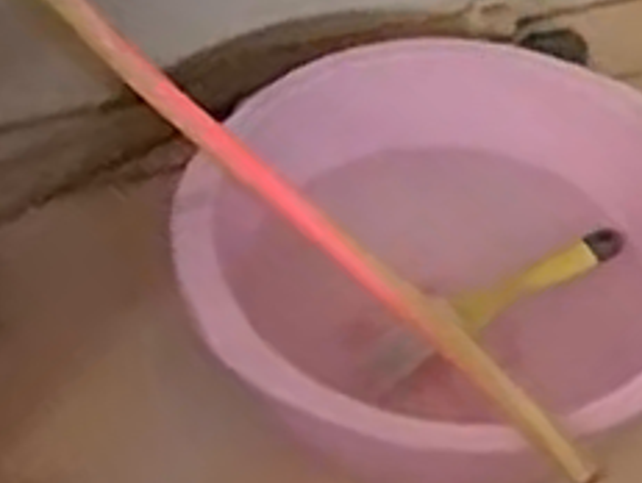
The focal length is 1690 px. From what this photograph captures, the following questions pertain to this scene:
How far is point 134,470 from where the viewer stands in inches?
48.51

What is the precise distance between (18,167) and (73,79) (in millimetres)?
89

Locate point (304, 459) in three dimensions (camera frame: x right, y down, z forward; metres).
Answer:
(-0.012, 0.159, 1.227)

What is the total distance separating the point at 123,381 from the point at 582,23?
59.9cm

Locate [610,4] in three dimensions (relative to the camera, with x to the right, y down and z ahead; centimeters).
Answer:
(27.5, -22.5, 161.5)

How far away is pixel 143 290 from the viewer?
52.84 inches

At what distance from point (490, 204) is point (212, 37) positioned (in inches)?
12.60

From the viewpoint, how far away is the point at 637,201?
1.302 metres

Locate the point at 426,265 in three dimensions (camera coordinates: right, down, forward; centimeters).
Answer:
(8.4, 1.9, 134.1)

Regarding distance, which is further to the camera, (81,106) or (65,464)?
(81,106)

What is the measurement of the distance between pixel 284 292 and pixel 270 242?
4.3 cm

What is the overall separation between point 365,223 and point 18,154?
31.9 centimetres

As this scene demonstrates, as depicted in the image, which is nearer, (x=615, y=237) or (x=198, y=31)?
(x=615, y=237)

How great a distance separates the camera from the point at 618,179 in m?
1.303

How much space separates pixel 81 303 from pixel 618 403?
0.456m

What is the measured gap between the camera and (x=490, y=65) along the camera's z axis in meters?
1.288

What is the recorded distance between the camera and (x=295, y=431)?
3.970ft

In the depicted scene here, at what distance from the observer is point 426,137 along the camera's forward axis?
4.309ft

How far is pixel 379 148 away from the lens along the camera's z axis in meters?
1.319

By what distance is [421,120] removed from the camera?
51.54 inches
